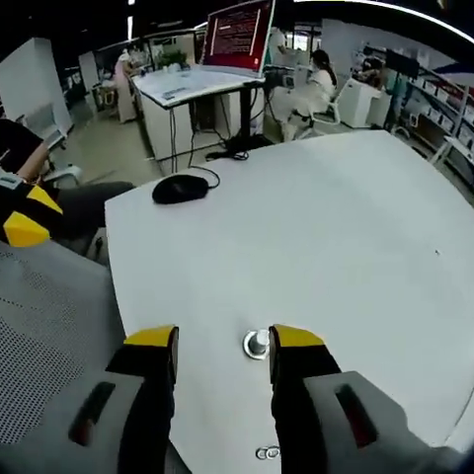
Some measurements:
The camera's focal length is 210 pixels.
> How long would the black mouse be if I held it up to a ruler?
10.8 centimeters
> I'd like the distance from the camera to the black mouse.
38.9 centimeters
